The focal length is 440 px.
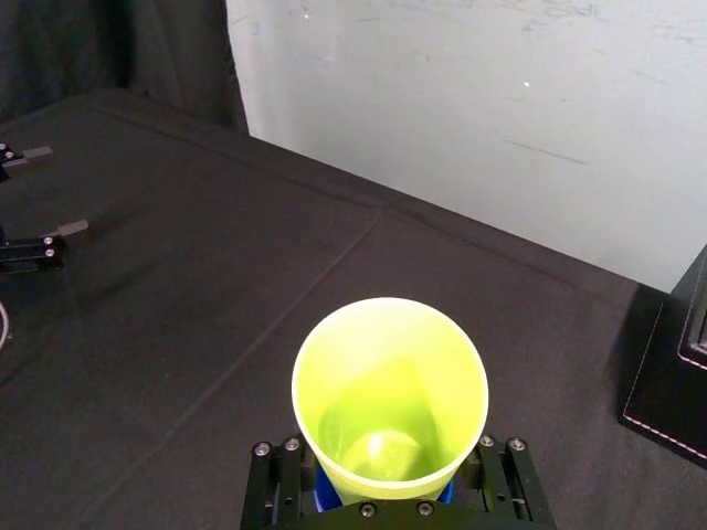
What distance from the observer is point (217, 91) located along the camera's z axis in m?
0.786

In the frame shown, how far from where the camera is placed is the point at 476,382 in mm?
147

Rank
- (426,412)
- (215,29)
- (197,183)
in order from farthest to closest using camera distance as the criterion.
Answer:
(215,29) > (197,183) > (426,412)

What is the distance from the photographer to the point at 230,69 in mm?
772

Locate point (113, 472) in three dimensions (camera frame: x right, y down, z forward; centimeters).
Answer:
(-16.4, 13.4, 28.9)

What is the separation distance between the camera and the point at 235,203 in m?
0.495

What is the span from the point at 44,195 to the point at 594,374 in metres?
0.609

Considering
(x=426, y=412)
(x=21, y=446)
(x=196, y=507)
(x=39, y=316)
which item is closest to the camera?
(x=426, y=412)

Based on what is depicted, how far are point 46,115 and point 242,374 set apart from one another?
0.605 meters

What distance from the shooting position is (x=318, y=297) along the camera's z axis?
0.393 m

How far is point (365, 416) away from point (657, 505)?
21.7 cm

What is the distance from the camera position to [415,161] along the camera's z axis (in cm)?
80.0

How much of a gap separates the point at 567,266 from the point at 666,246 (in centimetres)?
32.0

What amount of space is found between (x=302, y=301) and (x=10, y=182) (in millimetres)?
433

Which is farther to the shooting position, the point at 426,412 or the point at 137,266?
the point at 137,266

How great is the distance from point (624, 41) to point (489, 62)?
168 millimetres

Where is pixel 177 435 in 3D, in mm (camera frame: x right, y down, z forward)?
(-127, 116, 305)

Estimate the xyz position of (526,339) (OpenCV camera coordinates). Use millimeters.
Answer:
(138, 55, 355)

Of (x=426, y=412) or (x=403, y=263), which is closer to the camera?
(x=426, y=412)

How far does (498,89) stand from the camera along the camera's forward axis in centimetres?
62.8

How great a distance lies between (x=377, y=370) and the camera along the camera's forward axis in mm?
174

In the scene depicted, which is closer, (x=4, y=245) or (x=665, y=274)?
(x=4, y=245)

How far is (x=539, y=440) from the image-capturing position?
0.975 ft
